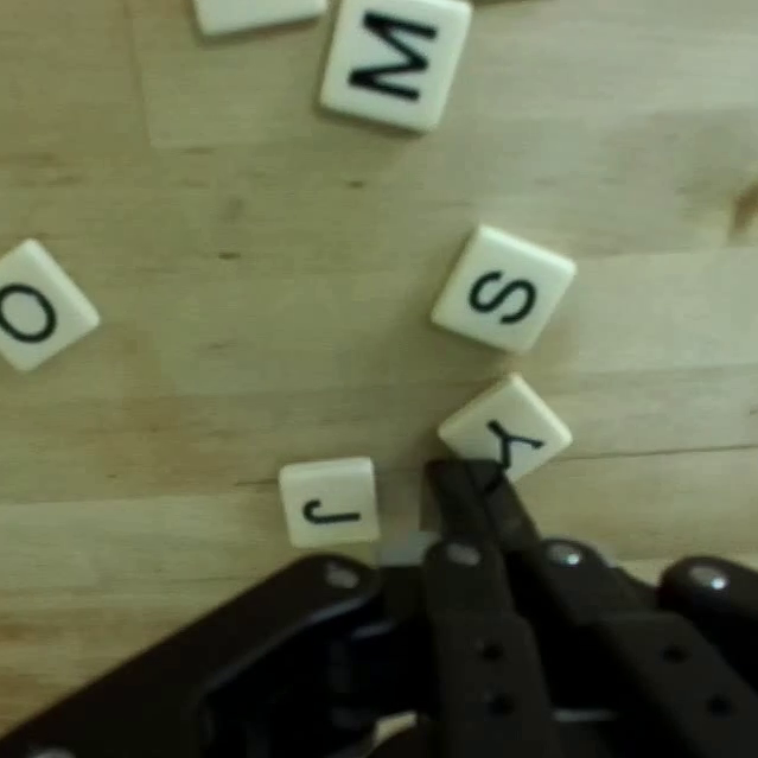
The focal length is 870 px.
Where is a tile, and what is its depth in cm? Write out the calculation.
Position in the image: (396, 43)
Endpoints: (332, 40), (456, 70)
Apparent span = √((456 − 332)² + (70 − 40)²) = 128 px
Real span ≈ 1.9 cm
Depth = focal length × real span / apparent span = 870 × 1.9 / 128 = 12.9 cm
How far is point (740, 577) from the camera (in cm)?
11.9
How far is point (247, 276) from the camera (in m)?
0.154
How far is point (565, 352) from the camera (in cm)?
16.1
